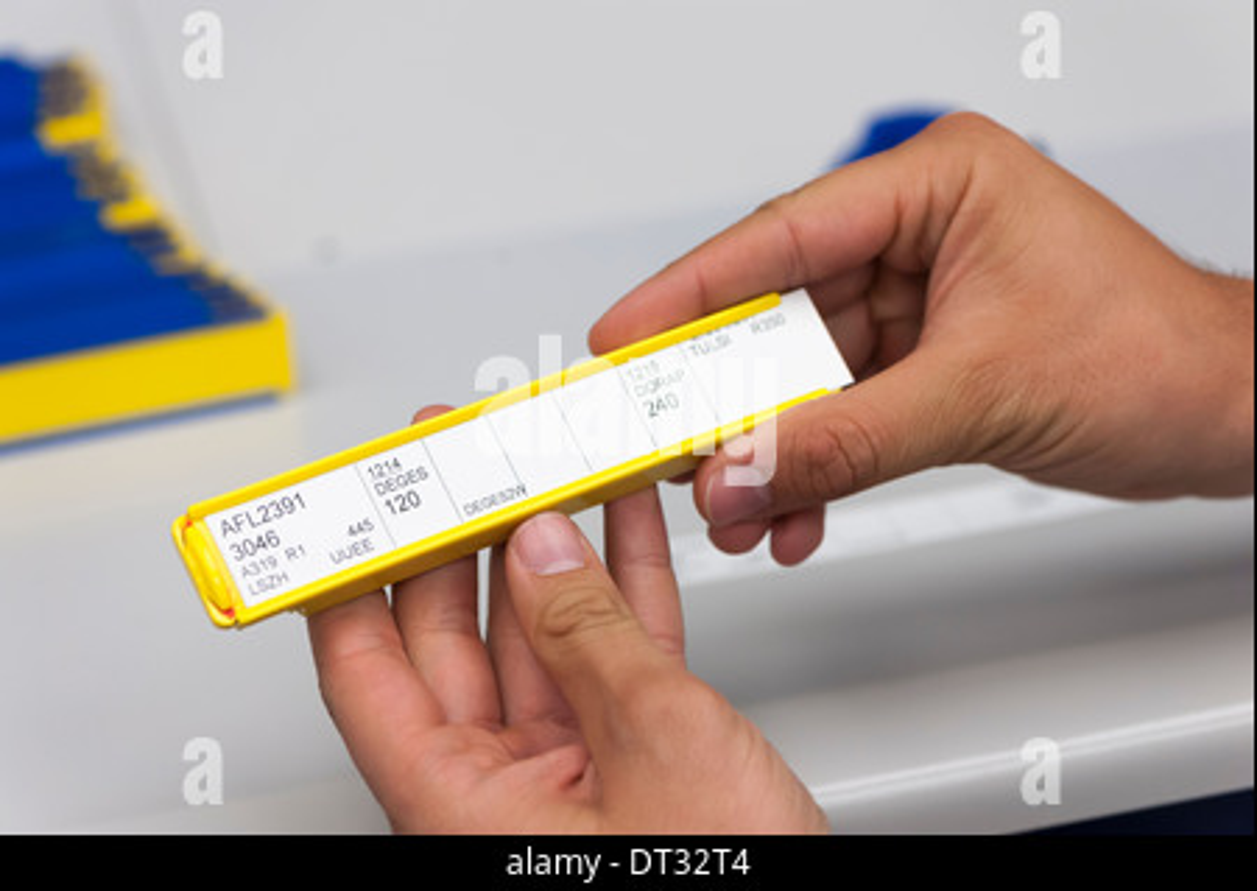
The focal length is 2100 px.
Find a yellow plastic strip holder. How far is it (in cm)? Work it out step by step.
Location: (504, 465)
Edges: (191, 576), (828, 336)
Apparent size = √((828 - 191)² + (576 - 336)²) = 681 px
True size ≈ 16.3 cm
Distance from the camera = focal length × true size / apparent size = 2100 × 16.3 / 681 = 50.3 cm
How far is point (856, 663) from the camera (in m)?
0.593
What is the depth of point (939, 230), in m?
0.572
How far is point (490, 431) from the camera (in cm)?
50.3
